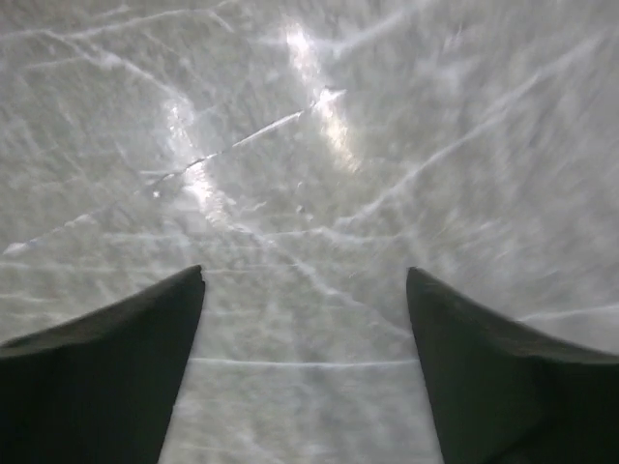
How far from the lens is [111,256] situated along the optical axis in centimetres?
32.1

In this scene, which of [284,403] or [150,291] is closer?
[150,291]

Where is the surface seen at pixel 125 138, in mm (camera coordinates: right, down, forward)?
(-161, -77, 319)

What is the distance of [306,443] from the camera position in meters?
0.304

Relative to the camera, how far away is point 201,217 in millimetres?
311

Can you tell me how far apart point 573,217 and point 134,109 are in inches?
14.03

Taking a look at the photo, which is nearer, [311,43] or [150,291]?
[150,291]

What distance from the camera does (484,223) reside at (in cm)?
28.6

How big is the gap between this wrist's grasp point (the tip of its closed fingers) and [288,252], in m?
0.155

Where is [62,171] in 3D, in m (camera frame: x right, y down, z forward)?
(-0.220, -0.051, 0.326)

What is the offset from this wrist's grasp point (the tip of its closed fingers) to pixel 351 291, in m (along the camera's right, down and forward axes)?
(0.033, 0.030, 0.149)

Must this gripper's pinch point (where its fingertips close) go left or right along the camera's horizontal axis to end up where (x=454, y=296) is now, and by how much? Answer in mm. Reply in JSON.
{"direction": "right", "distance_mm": 45}

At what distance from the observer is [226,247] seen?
309 millimetres

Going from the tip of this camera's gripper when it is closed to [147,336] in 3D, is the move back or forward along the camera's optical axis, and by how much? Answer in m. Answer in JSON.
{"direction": "back", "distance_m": 0.048}

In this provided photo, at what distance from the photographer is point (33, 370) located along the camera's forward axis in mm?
61

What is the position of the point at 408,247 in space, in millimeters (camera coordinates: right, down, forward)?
(71, 14, 293)

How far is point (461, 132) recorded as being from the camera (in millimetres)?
287

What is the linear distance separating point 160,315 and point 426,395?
0.248 meters

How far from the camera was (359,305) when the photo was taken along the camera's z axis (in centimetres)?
29.8

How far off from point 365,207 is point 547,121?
5.87 inches

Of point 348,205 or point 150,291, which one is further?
point 348,205

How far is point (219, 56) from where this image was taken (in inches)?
12.12

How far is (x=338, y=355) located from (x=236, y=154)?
0.180 m

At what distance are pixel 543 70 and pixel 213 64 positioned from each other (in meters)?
0.255

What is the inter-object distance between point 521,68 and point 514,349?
0.279 metres
